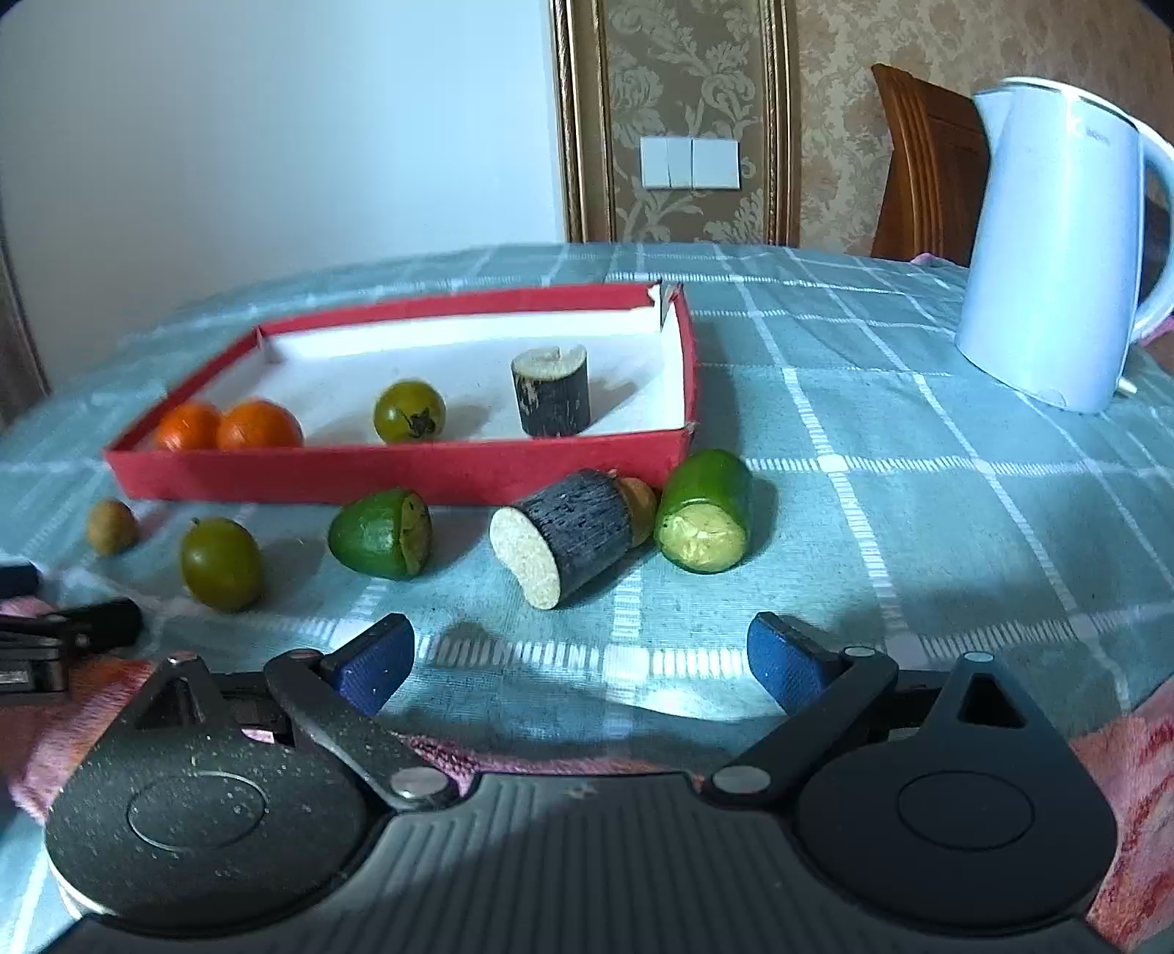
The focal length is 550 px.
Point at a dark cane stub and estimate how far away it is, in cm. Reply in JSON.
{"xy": [551, 391], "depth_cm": 23.8}
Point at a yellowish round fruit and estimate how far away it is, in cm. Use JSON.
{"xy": [112, 525], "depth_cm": 19.4}
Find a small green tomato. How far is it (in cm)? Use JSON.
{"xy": [409, 409], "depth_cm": 23.8}
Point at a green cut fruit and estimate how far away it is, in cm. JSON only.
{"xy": [382, 534], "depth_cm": 17.2}
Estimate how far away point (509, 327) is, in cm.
35.5
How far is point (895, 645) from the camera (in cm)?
14.8
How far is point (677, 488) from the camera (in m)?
0.179
